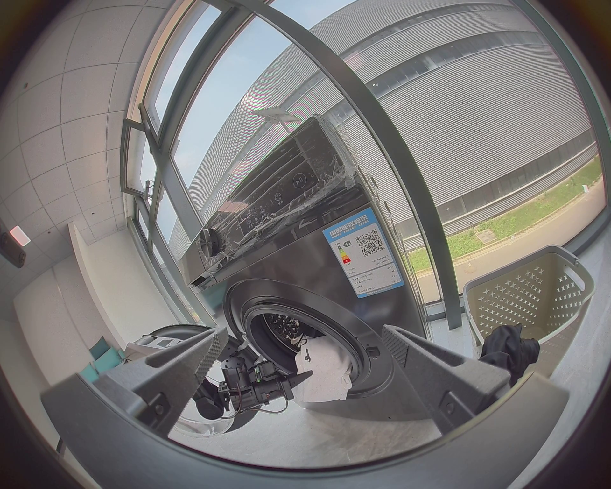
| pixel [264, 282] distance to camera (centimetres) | 30.7 |
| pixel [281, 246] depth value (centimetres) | 24.4 |
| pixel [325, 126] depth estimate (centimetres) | 16.7 |
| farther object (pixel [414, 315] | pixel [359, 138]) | pixel [359, 138] |
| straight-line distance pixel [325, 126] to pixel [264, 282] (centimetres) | 27.1 |
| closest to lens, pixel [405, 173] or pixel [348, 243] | pixel [348, 243] |
